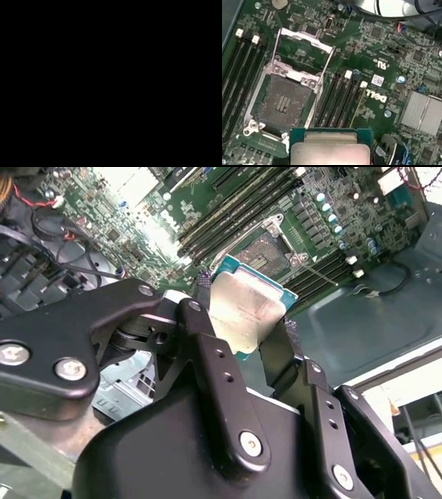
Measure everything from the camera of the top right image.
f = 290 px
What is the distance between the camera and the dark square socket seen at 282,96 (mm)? 344
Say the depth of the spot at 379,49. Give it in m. 0.353
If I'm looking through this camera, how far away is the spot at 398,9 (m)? 0.366
